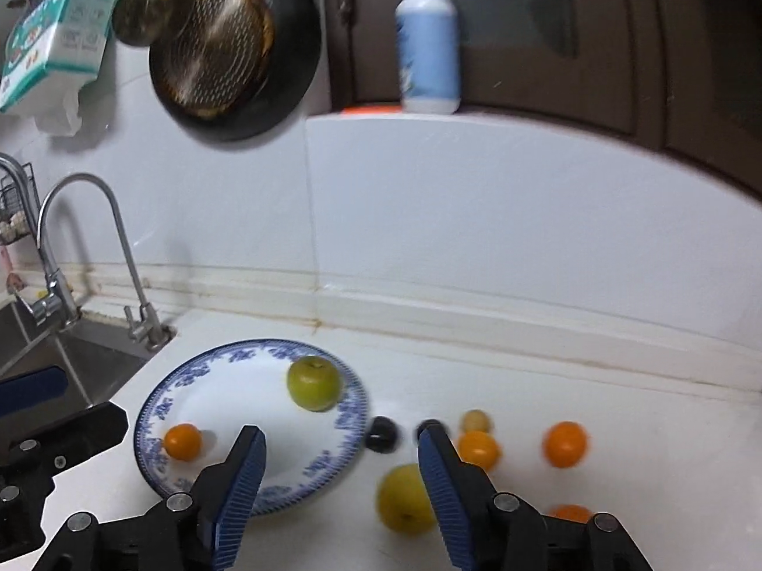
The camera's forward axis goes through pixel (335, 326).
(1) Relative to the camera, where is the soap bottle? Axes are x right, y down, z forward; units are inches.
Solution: 2.9, -10.6, 10.1
